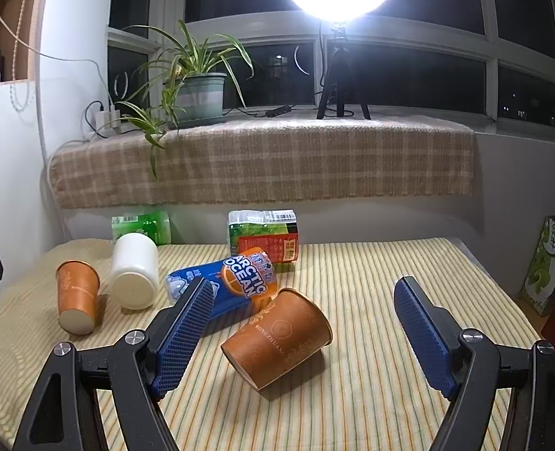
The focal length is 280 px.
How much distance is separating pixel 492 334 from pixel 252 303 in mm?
282

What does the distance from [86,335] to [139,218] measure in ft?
0.810

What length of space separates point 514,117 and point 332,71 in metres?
1.258

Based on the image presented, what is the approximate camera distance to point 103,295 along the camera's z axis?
345mm

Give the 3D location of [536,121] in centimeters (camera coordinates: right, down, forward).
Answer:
(142.2, -55.6, 96.2)

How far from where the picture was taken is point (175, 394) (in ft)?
0.708

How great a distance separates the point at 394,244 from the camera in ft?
1.426

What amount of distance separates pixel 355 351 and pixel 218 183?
348mm

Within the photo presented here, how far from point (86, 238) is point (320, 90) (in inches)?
39.62

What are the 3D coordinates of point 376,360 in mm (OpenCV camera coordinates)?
(93, 134, 239)

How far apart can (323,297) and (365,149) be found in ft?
0.819

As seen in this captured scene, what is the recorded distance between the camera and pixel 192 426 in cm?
18.5

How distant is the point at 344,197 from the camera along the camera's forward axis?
0.473 m

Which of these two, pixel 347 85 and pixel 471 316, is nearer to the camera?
pixel 471 316

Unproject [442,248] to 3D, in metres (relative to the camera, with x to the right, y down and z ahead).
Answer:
(0.270, 0.042, 0.403)

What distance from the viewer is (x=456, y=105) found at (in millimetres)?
1039

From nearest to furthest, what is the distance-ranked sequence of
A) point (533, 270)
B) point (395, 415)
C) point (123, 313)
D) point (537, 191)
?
point (395, 415) < point (123, 313) < point (537, 191) < point (533, 270)

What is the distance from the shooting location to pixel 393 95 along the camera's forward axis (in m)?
1.065

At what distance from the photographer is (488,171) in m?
0.424

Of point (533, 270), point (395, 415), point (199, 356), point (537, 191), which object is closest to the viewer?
point (395, 415)

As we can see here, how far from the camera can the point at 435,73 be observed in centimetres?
99.0

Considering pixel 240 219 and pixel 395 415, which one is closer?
pixel 395 415
